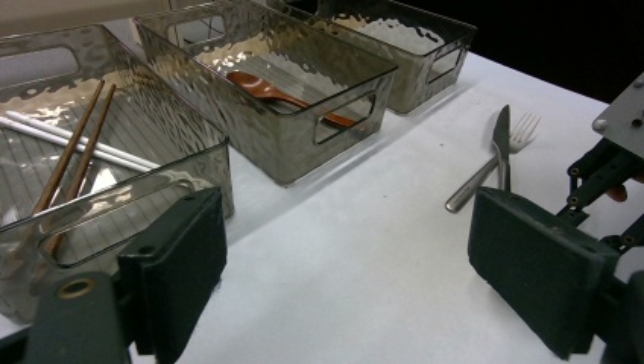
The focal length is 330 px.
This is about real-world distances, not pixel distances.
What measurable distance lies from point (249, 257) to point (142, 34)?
293 mm

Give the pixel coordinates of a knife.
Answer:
[500, 143]

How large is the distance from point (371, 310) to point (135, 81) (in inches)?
12.51

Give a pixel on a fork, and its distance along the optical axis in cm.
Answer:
(486, 172), 33.6 cm

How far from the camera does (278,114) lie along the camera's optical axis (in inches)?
9.77

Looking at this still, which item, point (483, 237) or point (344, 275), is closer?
point (483, 237)

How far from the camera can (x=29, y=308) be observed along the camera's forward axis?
187mm

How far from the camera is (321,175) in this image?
0.316 meters

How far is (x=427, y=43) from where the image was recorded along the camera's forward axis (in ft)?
1.588

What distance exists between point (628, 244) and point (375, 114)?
0.742 ft

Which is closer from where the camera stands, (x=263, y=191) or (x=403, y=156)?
(x=263, y=191)

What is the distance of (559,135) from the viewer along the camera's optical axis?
401 mm

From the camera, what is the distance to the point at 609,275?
60 millimetres

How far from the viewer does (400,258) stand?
0.256 meters

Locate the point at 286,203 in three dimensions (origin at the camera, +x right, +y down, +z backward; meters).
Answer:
(-0.031, 0.019, -0.286)

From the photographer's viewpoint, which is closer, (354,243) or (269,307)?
(269,307)

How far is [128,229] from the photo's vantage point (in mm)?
250

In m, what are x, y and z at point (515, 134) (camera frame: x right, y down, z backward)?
(0.233, -0.058, -0.394)

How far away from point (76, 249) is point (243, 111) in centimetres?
16.1
